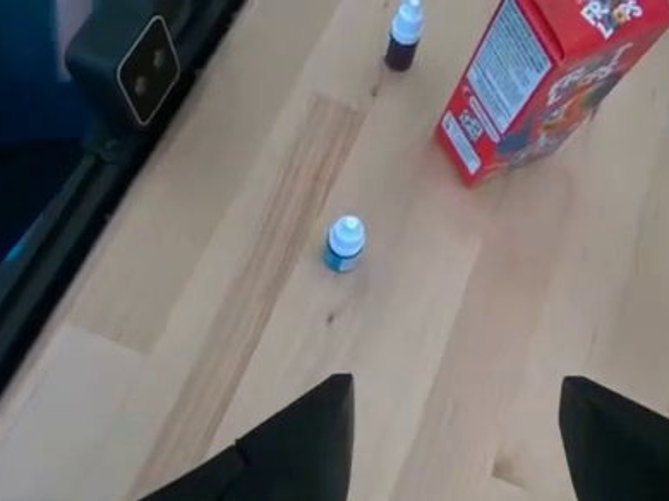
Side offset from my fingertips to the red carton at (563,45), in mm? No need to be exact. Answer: right: 52
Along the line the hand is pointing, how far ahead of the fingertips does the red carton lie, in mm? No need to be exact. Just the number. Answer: 157
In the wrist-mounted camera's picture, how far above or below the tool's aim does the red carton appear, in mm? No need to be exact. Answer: up: 76
